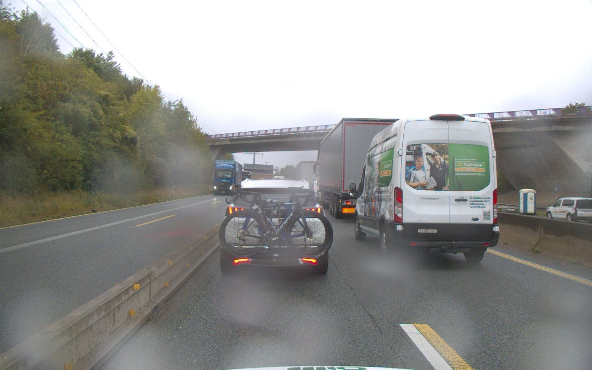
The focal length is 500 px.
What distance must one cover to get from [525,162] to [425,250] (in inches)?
2181

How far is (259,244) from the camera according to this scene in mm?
7237

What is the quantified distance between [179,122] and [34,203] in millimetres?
45759

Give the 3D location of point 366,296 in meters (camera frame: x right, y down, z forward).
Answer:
(0.91, 1.50, 6.88)

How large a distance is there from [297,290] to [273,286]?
35 centimetres

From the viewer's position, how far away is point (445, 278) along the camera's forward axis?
334 inches

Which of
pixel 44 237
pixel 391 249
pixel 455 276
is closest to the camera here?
pixel 455 276

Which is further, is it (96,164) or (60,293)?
(96,164)

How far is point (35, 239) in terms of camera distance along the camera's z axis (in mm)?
12769

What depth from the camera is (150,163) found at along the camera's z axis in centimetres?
4446

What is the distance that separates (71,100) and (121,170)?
614 centimetres

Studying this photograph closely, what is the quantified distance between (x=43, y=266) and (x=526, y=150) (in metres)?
58.0

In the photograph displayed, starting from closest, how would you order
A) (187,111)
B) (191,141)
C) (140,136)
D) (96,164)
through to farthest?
(96,164), (140,136), (187,111), (191,141)

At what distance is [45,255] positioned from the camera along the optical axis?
1017cm

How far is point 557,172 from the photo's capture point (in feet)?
177

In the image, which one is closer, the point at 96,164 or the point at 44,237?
the point at 44,237

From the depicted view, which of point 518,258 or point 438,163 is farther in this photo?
point 518,258

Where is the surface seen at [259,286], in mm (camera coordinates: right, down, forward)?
(-587, 1397, 6978)

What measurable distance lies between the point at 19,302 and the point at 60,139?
24.1 metres

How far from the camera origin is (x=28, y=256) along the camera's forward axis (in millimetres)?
10033

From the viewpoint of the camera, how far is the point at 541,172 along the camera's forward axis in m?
56.9

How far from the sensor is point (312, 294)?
6.99 metres

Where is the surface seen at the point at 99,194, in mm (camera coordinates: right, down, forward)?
(-11964, 717, 29623)
